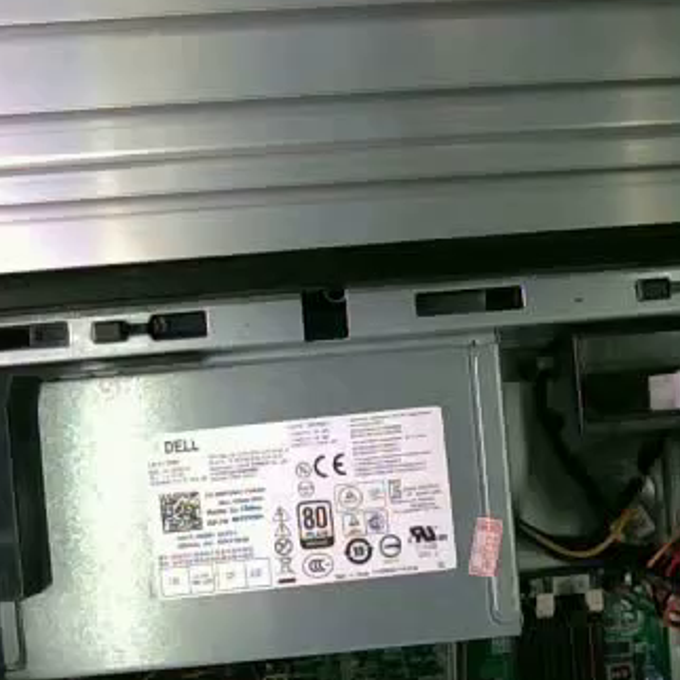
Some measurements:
required jaw opening for the white rectangular label at column 322, row 499: 0.042 meters
distance the grey metal power-supply box at column 267, row 505 to the white rectangular label at column 322, row 499: 0.014 meters
the grey metal power-supply box width across: 0.077 meters
